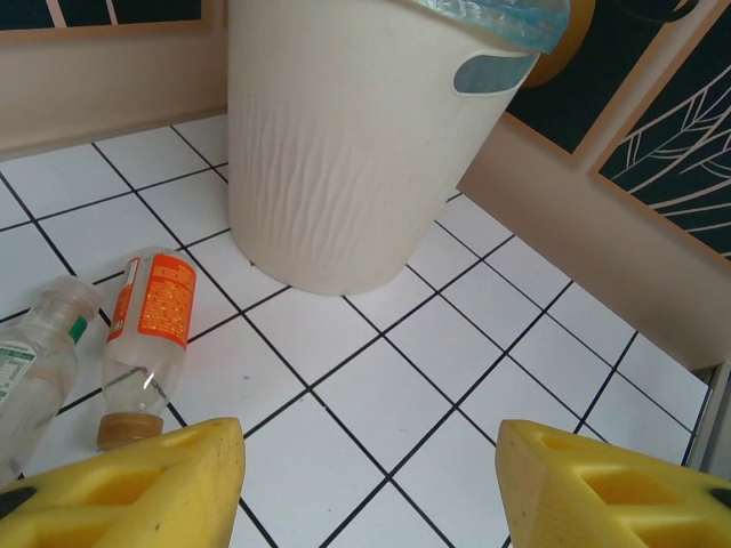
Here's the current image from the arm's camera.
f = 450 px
Operator: Suppose the fingertips of the gripper sit at the origin. Along the camera axes, x right, y down, z forward, where is the orange-label bottle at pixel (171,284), in cm?
Robot: [-15.6, -2.8, 26.9]
